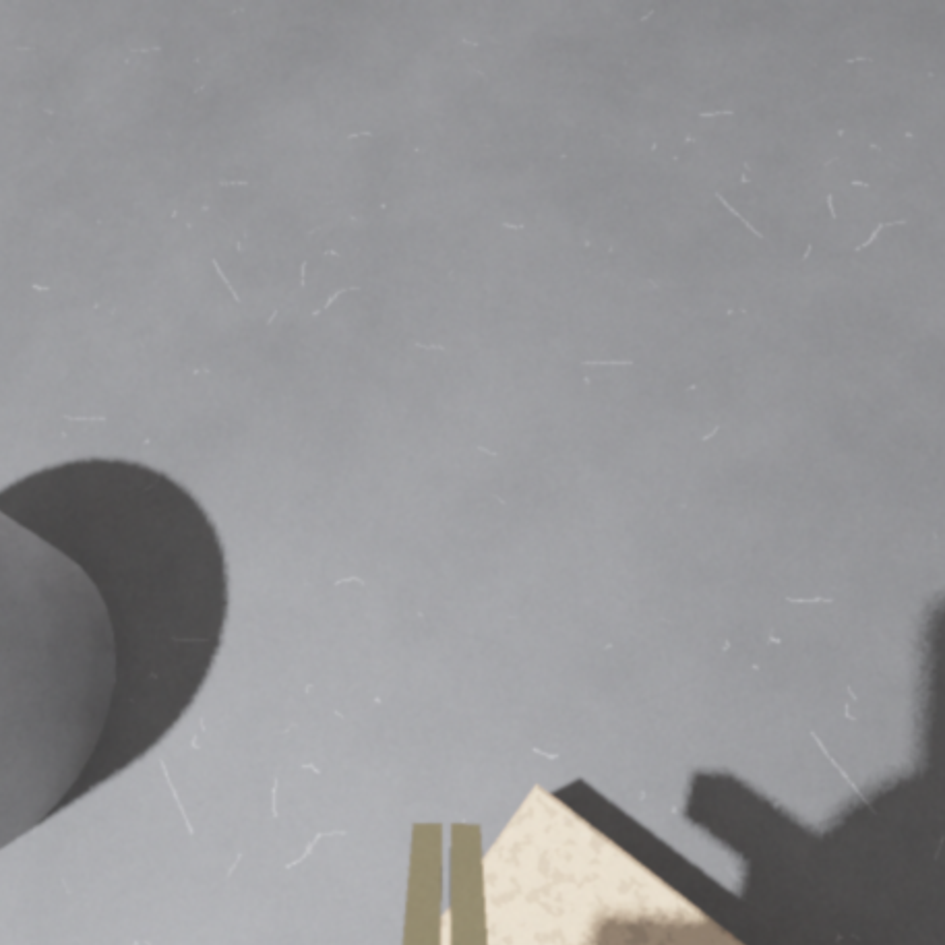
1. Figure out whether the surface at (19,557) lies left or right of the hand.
Pretty sure it's left.
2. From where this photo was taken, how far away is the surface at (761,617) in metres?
Its depth is about 0.224 metres.
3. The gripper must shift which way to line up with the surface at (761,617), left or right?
I'm going with right.
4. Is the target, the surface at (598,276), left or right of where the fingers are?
Right, I think.
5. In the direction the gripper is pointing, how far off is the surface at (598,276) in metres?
Still 0.169 metres.
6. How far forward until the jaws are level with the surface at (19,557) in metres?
0.103 metres from the fingertips.
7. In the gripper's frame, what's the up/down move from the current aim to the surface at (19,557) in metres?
Shift 0.017 metres up to line up.
